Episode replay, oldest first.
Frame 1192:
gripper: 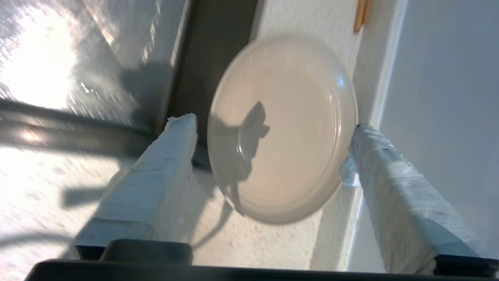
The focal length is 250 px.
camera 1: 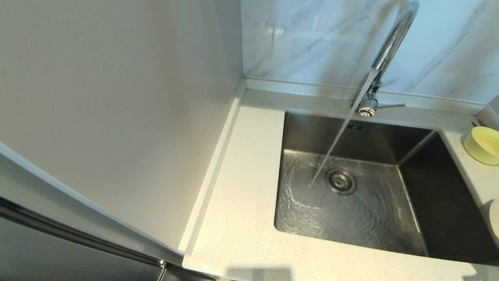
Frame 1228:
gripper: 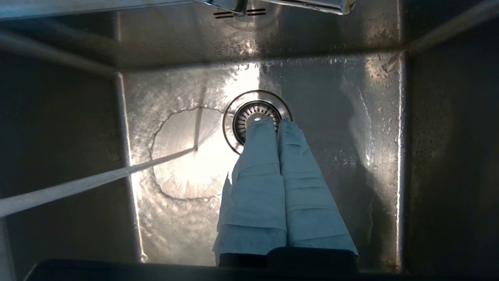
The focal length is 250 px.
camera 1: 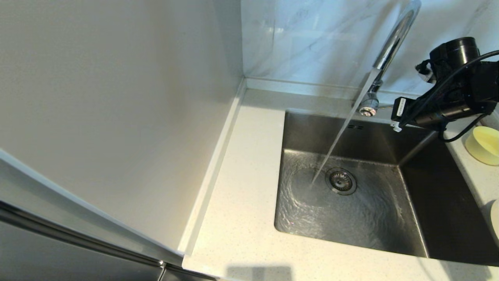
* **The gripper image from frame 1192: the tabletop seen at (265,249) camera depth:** 28.9 centimetres
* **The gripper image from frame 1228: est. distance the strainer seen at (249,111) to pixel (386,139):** 22.6 centimetres
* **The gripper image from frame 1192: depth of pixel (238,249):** 27.1 centimetres
